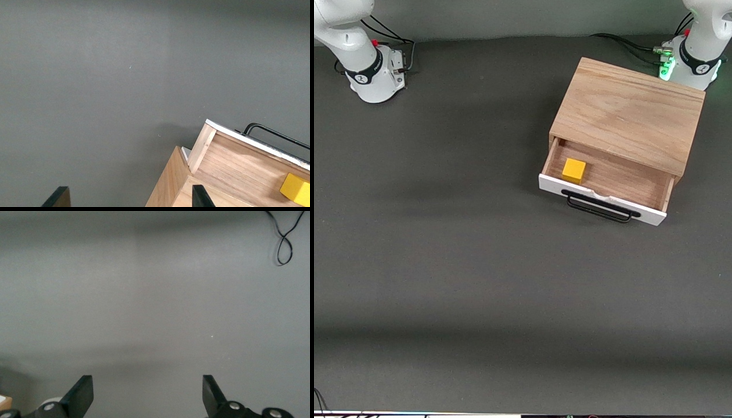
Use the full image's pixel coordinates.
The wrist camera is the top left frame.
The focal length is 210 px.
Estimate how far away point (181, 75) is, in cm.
56.7
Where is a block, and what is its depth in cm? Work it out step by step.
Position in the image: (299, 191)
Endpoints: (296, 202), (307, 180)
Apparent span = sqrt((307 - 296)^2 + (202 - 180)^2) = 25 px
Real span: about 5.1 cm
Distance = focal length * real span / apparent span = 210 * 5.1 / 25 = 42.8 cm
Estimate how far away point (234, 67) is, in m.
0.558
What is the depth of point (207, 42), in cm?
55.0
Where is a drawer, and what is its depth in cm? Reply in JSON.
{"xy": [251, 161], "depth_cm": 47.0}
